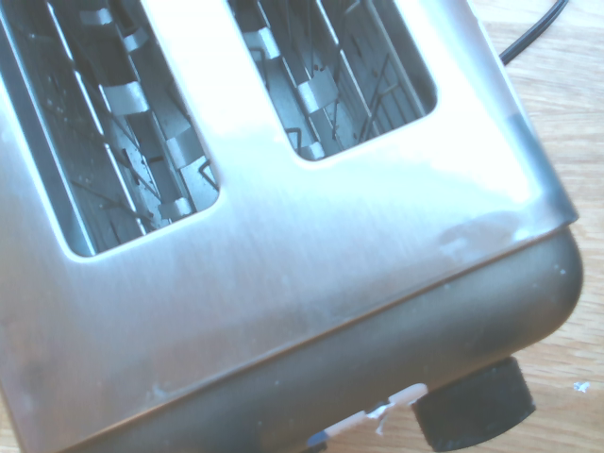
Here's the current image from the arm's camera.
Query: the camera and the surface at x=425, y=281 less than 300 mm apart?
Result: yes
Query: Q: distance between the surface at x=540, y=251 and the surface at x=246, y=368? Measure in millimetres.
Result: 73 mm
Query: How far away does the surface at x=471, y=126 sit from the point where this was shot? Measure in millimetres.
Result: 136 mm
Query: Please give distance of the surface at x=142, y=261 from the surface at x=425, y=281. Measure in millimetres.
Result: 64 mm
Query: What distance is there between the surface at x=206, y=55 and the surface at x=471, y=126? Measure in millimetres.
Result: 65 mm
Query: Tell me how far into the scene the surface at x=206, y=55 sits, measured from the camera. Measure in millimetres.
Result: 137 mm
